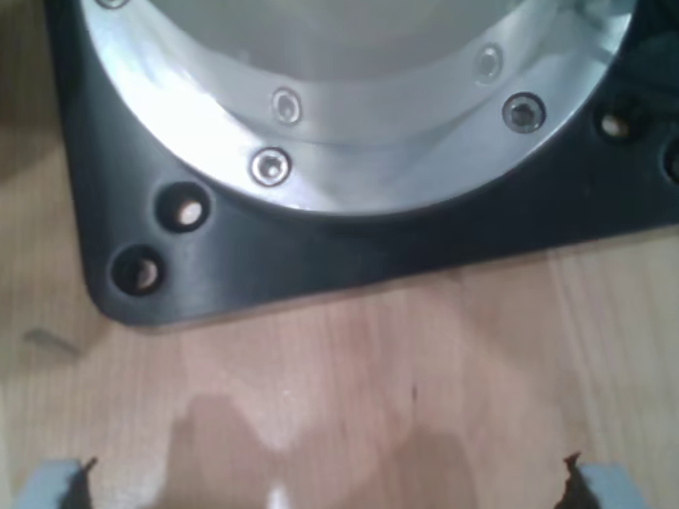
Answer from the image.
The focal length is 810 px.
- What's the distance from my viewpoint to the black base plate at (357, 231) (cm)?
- The black base plate at (357, 231) appears at a camera distance of 17.6 centimeters.
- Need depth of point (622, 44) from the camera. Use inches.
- From where the picture was taken, point (622, 44) is about 6.9 inches away.
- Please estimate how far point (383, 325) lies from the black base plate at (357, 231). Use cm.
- The actual distance between point (383, 325) and the black base plate at (357, 231) is close to 2.2 centimeters.
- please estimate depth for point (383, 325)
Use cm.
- Relative to the camera, point (383, 325) sits at a depth of 17.8 centimeters.
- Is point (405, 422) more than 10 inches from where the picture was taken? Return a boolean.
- false
